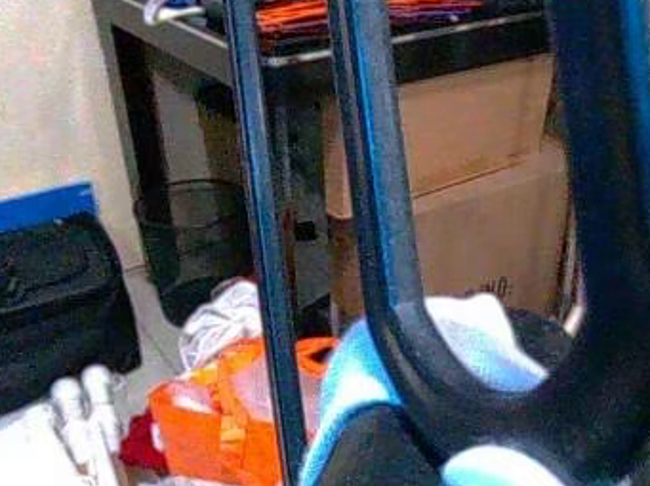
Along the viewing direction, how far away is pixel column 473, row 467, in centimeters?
Roughly 6.0 centimeters.
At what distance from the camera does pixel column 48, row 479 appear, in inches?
The depth is 48.2 inches.
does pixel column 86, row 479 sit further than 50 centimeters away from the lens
Yep
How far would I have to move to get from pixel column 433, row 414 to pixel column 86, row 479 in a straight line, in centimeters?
Just about 124.8 centimeters.
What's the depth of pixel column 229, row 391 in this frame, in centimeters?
Somewhere near 108.6 centimeters.
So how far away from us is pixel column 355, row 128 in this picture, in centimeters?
8.6 centimeters.
